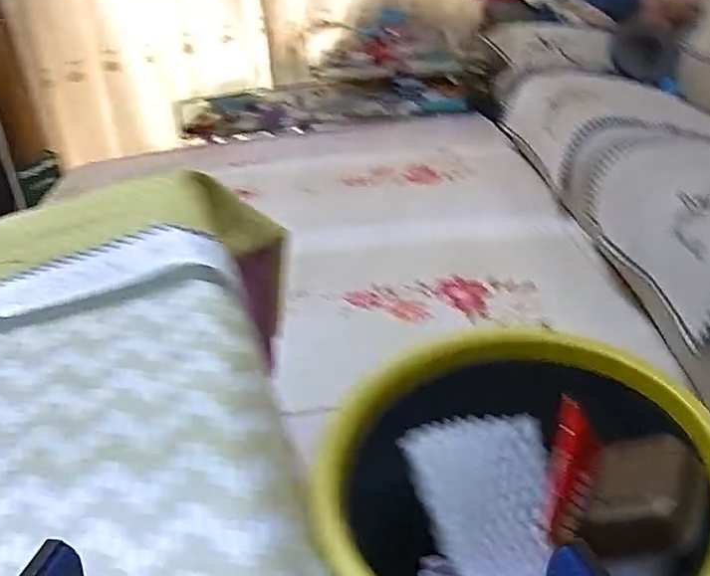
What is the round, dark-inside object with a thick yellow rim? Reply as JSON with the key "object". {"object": "bin"}
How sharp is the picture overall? Blurry, with visible motion blur
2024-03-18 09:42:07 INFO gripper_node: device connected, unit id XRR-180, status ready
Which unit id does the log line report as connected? The log line reports unit id XRR-180.
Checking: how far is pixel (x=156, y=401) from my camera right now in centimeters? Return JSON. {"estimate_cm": 29.3}
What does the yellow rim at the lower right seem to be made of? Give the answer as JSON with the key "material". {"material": "plastic"}
